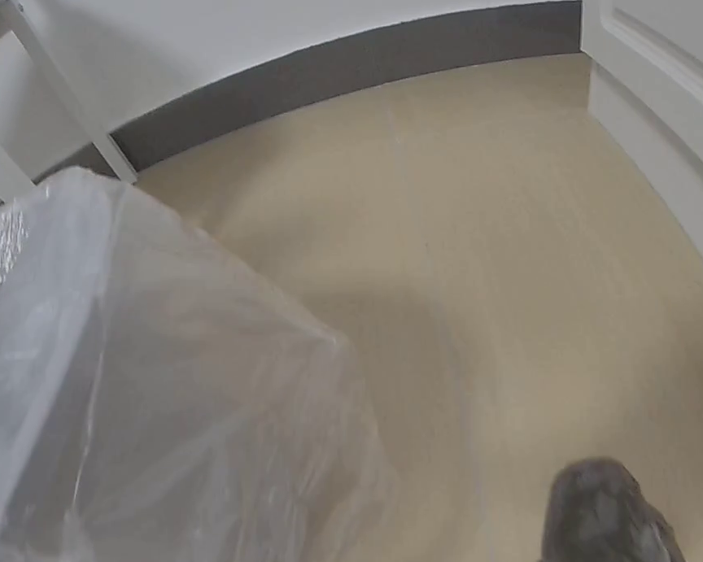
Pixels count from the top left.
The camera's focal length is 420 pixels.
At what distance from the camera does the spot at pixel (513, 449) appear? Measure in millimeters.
About 273 mm.
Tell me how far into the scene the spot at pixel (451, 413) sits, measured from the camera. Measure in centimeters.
Close to 30 cm.
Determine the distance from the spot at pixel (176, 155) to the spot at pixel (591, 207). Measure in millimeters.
Around 685 mm, point to point.
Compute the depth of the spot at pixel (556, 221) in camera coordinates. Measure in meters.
0.42 m, roughly.
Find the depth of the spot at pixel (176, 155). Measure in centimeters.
77 cm from the camera.
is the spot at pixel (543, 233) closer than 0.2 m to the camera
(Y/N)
N
